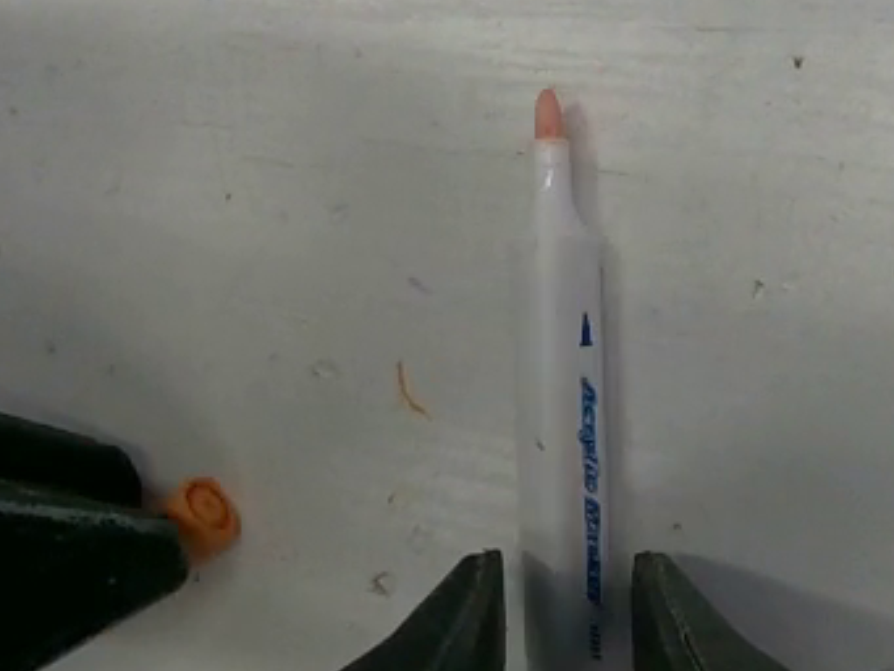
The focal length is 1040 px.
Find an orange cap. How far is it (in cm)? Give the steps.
Location: (203, 515)
Edge pixels: (183, 482), (222, 550)
Apparent size = √((222 − 183)² + (550 − 482)²) = 78 px
Real size ≈ 1.3 cm
Distance from the camera = focal length × real size ÷ apparent size = 1040 × 1.3 ÷ 78 = 17.3 cm
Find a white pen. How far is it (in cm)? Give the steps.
Location: (564, 402)
Edge pixels: (520, 479), (607, 477)
Apparent size = √((607 − 520)² + (479 − 477)²) = 87 px
Real size ≈ 1.3 cm
Distance from the camera = focal length × real size ÷ apparent size = 1040 × 1.3 ÷ 87 = 15.5 cm
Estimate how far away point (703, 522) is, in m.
0.148
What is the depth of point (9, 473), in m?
0.162
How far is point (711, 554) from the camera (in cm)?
14.8
